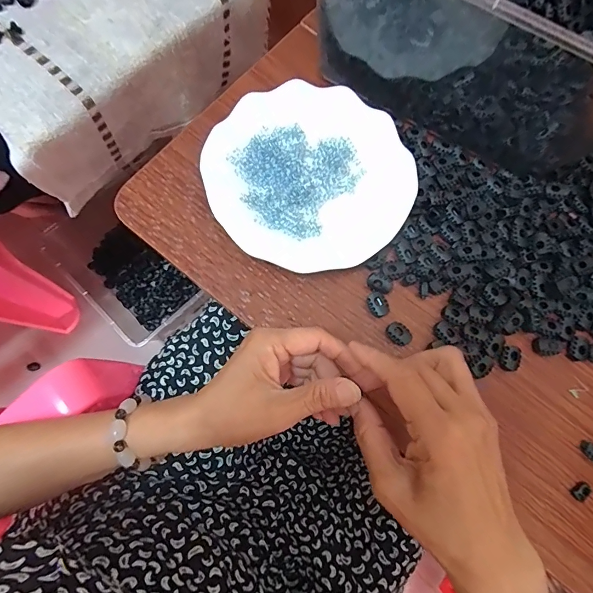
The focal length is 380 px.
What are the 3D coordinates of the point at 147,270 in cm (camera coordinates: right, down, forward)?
(-32.7, -5.7, 84.1)

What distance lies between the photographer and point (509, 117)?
375 mm

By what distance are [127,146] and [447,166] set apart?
389 millimetres

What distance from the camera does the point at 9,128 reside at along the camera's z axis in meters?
0.389

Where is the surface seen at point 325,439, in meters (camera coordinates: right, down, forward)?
(0.039, 0.196, 0.523)

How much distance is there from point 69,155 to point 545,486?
0.566m

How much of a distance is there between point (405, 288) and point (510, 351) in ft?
0.343

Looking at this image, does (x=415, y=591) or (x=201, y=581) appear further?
(x=415, y=591)

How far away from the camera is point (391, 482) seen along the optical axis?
222mm

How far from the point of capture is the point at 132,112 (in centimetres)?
45.5

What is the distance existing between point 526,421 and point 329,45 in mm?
384

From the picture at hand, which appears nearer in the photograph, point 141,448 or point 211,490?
point 141,448

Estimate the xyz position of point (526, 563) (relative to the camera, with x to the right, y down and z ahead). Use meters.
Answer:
(0.124, 0.144, 0.206)

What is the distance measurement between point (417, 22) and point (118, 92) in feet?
1.028

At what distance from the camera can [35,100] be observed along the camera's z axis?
0.396m

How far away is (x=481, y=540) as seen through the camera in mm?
205

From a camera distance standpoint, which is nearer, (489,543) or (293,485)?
(489,543)

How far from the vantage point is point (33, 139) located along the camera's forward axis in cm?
38.2

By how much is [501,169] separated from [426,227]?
102mm

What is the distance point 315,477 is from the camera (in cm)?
44.7

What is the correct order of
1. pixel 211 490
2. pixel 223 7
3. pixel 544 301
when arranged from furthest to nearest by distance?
pixel 223 7
pixel 211 490
pixel 544 301

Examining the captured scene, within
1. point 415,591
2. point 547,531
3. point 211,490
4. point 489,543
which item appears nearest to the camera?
point 489,543

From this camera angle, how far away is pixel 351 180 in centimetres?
36.6
